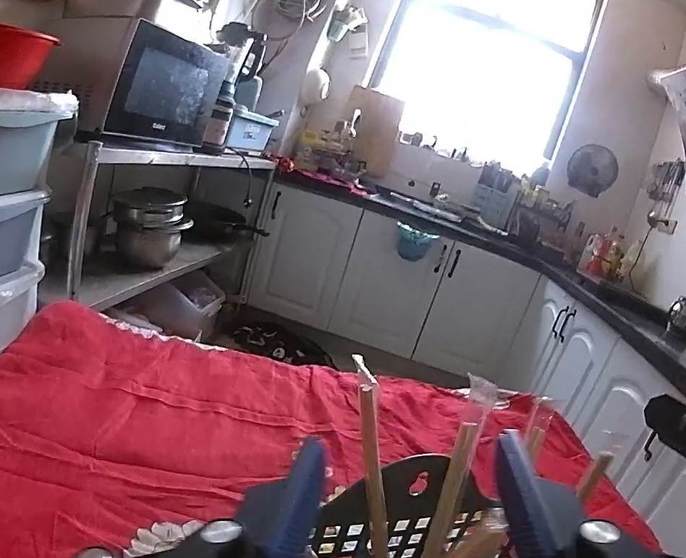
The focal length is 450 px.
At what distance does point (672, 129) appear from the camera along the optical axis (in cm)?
186.7

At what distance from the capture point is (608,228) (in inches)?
84.20

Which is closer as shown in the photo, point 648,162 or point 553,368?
point 553,368

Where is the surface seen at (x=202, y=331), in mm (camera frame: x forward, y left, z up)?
(1534, 502, -175)

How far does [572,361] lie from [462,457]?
122.0 cm

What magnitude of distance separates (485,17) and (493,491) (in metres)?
2.605

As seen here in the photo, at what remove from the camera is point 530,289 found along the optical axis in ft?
5.977

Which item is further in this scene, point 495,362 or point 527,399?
point 495,362

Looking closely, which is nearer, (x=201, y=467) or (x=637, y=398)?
(x=201, y=467)

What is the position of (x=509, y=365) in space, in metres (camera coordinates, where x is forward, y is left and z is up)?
(1.828, -0.726, -0.371)

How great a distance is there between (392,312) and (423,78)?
1.360m

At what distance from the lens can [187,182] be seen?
6.290ft

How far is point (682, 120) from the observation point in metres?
1.394

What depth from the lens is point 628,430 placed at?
2.694 ft

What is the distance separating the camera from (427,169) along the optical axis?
7.667 ft

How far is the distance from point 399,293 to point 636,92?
1.849 m

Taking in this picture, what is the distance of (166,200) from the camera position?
3.987ft
